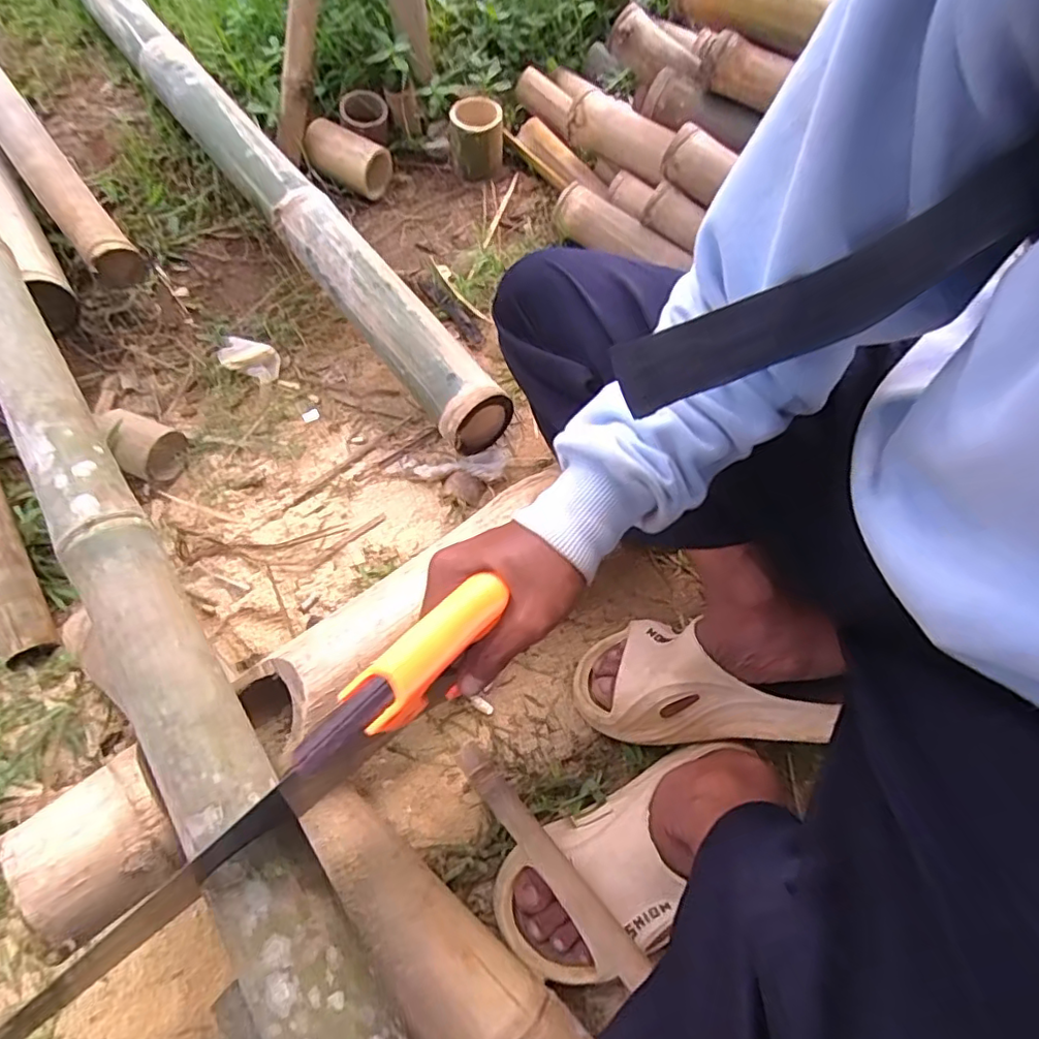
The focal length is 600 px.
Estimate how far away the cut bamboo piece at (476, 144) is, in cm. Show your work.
Edge pixels: (476, 95), (476, 182)
Actual span ≈ 14.1 cm
Span in the image = 182 - 95 = 87 px
Depth = focal length × actual span / span in the image = 600 × 14.1 / 87 = 97.2 cm
